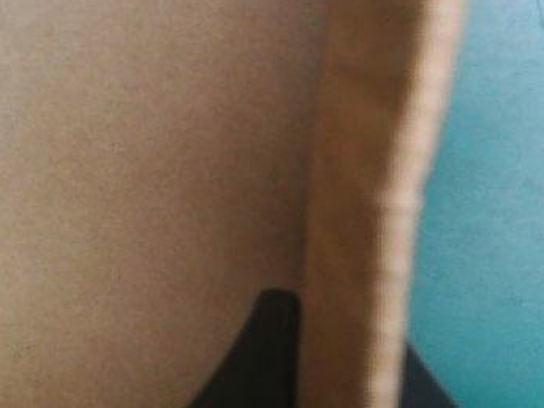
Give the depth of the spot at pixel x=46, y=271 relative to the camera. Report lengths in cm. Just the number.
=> 17.8
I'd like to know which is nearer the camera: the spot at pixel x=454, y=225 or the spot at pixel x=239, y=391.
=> spot at pixel x=239, y=391
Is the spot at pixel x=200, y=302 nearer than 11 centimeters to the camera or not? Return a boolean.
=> false
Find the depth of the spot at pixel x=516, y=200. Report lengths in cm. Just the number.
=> 17.7
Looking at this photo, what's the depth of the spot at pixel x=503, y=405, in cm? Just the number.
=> 19.3
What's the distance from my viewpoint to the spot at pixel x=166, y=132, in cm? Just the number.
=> 17.0
